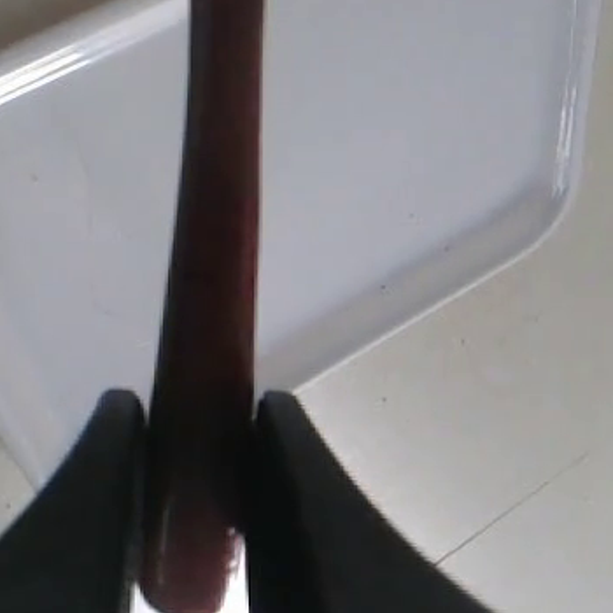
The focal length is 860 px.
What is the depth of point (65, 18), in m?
0.233
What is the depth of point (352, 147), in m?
0.315
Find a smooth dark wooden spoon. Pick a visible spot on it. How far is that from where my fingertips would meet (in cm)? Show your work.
Where the fingertips would meet: at (198, 461), depth ≈ 12.0 cm
Smooth dark wooden spoon: at (200, 414), depth ≈ 10.7 cm
Forward = object depth - fingertip depth = 10.7 - 12.0 = -1.3 cm
Right of the fingertips ≈ 0.0 cm
Down from the fingertips ≈ -0.9 cm
Distance = √(forward² + right² + down²) = √((-1.3)² + 0.0² + (-0.9)²) = 1.6 cm
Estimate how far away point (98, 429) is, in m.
0.103
